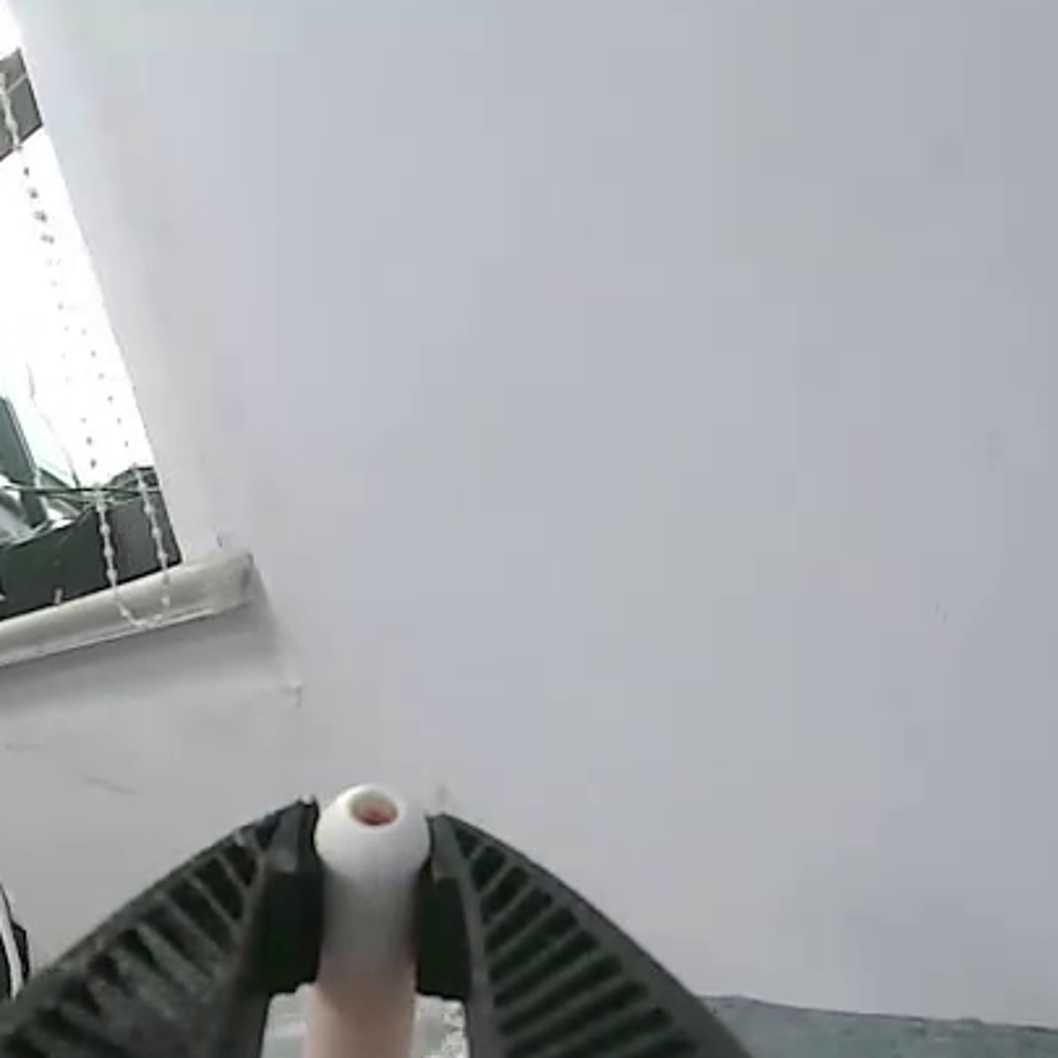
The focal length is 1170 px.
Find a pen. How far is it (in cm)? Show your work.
Pixel: (361, 1017)
Edge pixels: (307, 1002), (417, 1009)
Size in the image = √((417 - 307)² + (1009 - 1002)²) = 110 px
Physical size ≈ 1.2 cm
Distance from the camera = focal length · physical size / size in the image = 1170 · 1.2 / 110 = 12.8 cm
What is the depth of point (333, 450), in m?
0.699
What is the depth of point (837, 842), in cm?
56.2
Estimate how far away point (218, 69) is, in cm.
67.2
